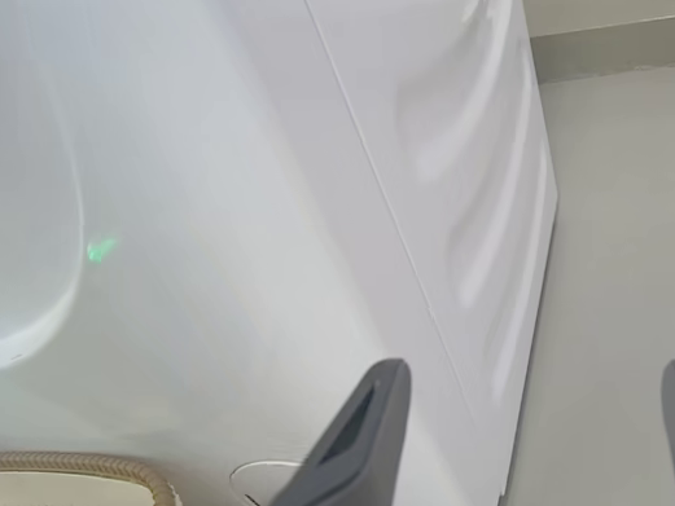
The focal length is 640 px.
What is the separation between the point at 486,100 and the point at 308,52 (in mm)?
214

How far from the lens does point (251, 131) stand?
0.229 meters

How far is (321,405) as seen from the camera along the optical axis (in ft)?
1.075

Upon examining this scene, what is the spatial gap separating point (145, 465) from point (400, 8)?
31.3 cm

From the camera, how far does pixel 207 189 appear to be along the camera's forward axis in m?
0.255

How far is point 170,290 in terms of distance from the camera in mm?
304

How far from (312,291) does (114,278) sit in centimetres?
9.4

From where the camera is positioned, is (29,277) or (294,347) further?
(29,277)

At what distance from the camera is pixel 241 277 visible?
0.282 metres

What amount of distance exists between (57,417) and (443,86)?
0.984 ft

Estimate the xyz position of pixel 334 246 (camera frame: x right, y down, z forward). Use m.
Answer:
(0.001, -0.002, 0.255)

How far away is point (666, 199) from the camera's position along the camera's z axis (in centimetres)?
60.2

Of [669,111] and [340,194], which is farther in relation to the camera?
[669,111]

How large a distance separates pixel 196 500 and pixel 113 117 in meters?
0.293

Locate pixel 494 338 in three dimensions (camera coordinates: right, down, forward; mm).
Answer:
(105, 59, 414)

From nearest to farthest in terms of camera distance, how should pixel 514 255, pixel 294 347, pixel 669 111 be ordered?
pixel 294 347, pixel 514 255, pixel 669 111

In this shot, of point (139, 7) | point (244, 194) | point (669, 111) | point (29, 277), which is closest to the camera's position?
point (139, 7)

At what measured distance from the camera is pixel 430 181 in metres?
0.335

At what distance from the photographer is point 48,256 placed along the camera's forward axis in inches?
13.49

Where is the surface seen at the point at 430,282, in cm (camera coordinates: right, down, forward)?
(4.9, 1.6, 32.8)

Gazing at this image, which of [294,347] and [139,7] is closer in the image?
[139,7]

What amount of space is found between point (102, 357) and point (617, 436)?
12.97 inches

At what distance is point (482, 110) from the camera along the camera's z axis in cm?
41.9
